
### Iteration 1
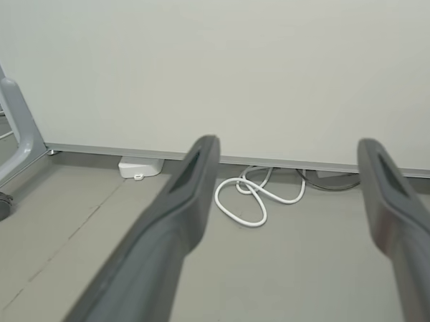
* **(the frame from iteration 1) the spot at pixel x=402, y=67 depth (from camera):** 52.7 centimeters.

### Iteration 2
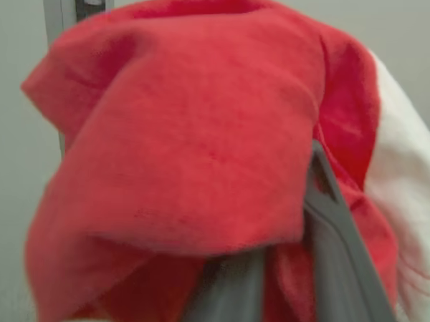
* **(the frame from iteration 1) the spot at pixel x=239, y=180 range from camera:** 80.0 centimeters.
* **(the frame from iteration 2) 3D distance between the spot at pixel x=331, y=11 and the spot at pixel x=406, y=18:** 19.3 centimeters.
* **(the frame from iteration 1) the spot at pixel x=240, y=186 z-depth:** 80.3 centimeters.
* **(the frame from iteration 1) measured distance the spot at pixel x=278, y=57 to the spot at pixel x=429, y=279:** 57.7 centimeters.
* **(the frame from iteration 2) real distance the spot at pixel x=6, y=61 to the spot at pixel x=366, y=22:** 55.8 centimeters.
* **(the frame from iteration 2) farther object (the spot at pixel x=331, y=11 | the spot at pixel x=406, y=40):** The spot at pixel x=406, y=40.
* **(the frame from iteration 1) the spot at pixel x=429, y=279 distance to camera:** 5.9 centimeters.
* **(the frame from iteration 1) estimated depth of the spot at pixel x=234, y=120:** 71.0 centimeters.
